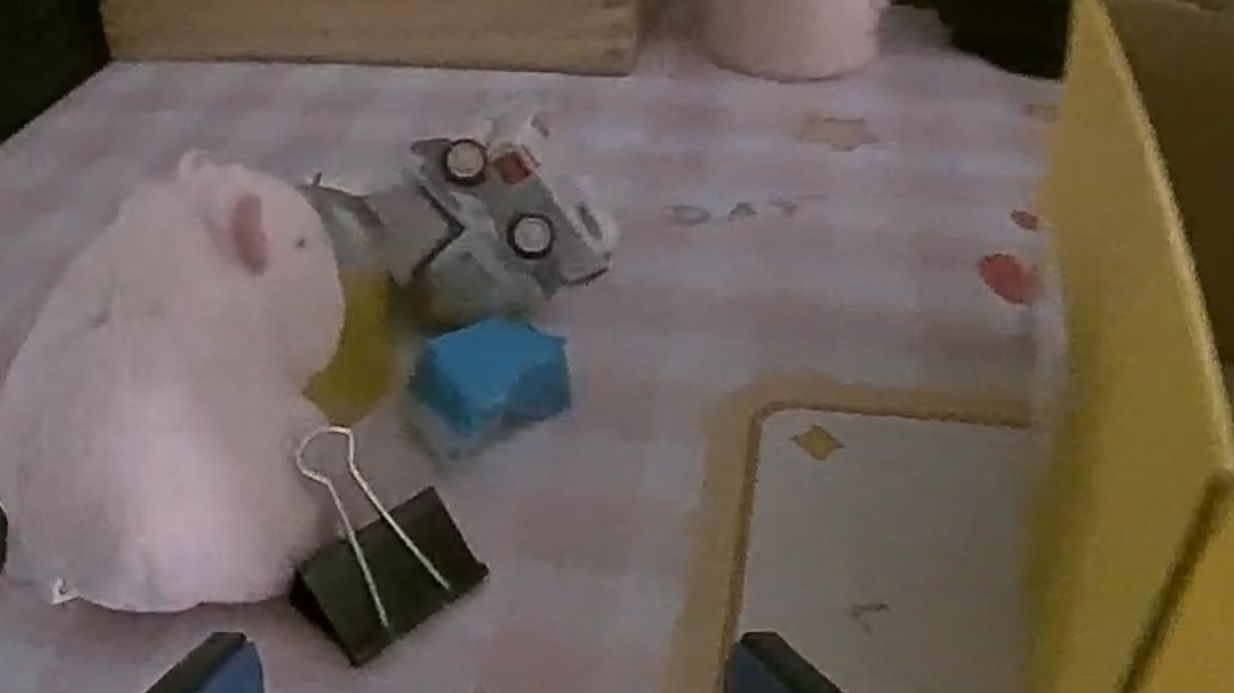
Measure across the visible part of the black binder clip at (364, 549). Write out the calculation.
Actual span ≈ 5.1 cm
Edge pixels: (297, 450), (417, 626)
Span in pixels = sqrt((417 - 297)^2 + (626 - 450)^2) = 213 px
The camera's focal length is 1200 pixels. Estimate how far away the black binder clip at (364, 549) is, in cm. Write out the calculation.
Distance = focal length * actual span / span in pixels = 1200 * 5.1 / 213 = 28.7 cm
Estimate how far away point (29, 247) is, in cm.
46.0
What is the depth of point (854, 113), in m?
0.504
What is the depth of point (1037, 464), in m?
0.292
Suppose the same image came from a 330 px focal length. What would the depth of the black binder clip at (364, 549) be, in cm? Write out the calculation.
Distance = focal length * actual span / span in pixels = 330 * 5.1 / 213 = 7.9 cm
